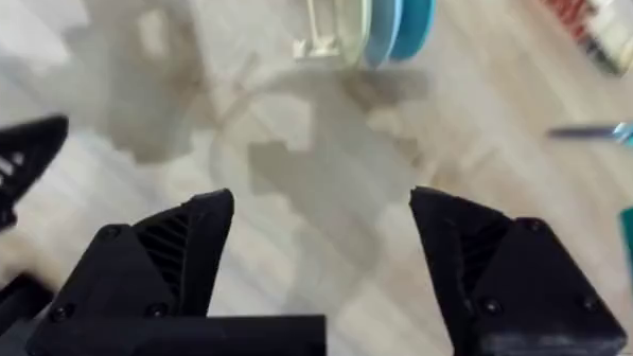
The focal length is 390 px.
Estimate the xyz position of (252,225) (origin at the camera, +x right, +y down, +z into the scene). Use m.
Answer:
(-0.074, 0.055, 0.452)

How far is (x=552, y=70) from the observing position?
44.4cm

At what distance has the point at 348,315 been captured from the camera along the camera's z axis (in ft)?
1.637

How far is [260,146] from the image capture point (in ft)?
1.426

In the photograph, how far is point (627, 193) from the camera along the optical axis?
0.491 metres

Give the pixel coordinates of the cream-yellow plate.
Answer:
[359, 27]

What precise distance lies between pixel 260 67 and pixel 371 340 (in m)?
0.371

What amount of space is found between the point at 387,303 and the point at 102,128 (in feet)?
1.293

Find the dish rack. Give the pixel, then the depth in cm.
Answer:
(326, 31), 41.0 cm

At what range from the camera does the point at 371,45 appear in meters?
0.344

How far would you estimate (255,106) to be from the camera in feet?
1.388

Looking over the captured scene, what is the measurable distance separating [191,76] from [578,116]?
449 mm

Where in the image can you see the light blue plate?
(383, 29)

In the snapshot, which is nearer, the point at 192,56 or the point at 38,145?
the point at 38,145

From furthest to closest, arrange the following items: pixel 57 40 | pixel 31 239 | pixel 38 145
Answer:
pixel 31 239
pixel 57 40
pixel 38 145

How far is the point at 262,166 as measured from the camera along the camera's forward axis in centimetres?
44.0

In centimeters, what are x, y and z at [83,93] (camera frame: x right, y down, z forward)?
(-24.3, -8.8, 40.4)

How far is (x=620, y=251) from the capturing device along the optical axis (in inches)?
20.12

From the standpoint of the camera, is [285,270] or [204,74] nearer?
[204,74]

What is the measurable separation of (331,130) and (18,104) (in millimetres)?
327

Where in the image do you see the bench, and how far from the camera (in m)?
[293, 200], 0.454 m
